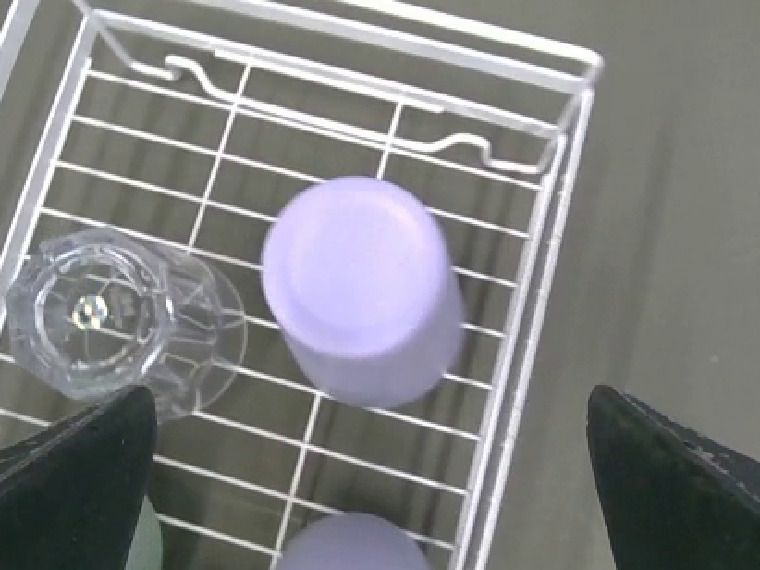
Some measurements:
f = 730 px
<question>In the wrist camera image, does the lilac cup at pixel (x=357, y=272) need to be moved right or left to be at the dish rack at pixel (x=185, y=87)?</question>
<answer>left</answer>
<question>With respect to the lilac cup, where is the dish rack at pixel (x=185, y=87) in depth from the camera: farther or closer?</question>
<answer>farther</answer>
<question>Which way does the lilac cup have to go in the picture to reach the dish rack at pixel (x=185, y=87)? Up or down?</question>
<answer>up</answer>
